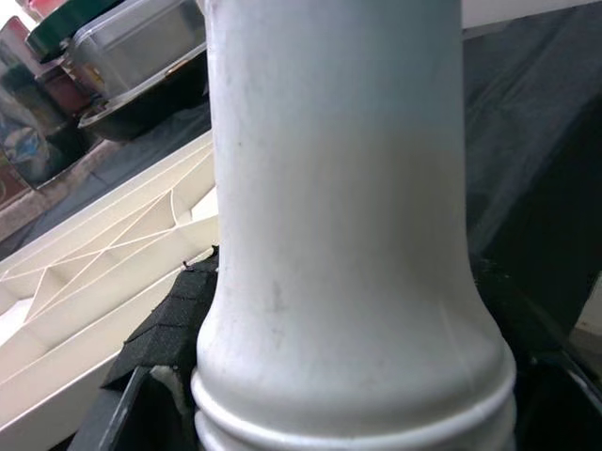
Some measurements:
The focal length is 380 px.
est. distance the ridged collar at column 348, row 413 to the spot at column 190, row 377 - 27 mm.
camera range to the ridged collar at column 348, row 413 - 53 mm.
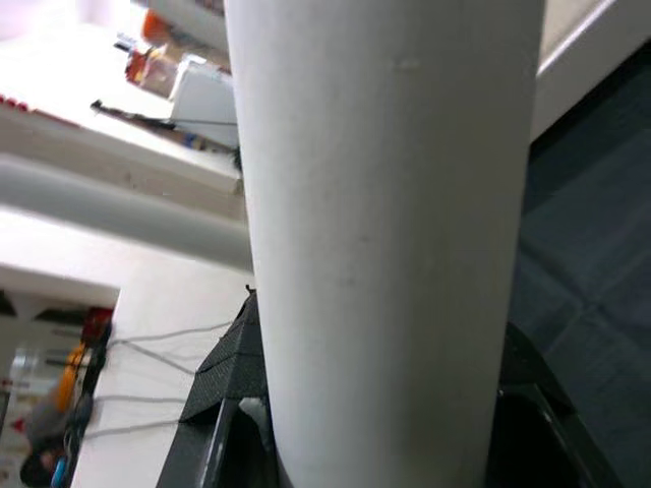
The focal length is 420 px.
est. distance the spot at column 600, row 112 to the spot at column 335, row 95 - 231 mm.
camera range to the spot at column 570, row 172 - 223 mm.
